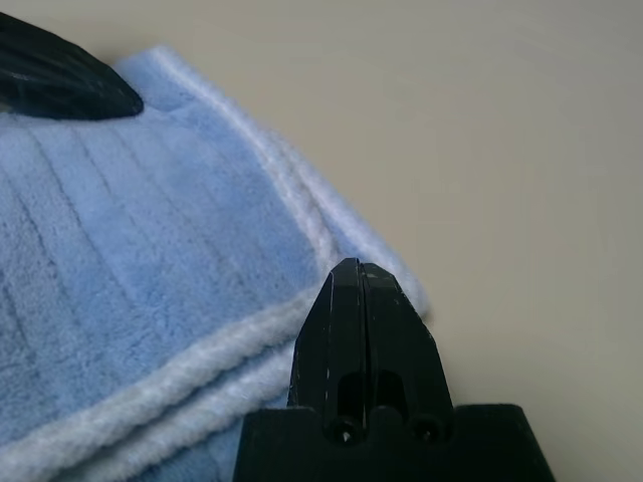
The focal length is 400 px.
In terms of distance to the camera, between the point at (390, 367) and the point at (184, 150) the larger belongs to the point at (184, 150).
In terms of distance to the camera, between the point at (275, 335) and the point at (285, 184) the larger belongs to the point at (285, 184).
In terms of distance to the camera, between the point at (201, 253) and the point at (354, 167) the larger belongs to the point at (354, 167).
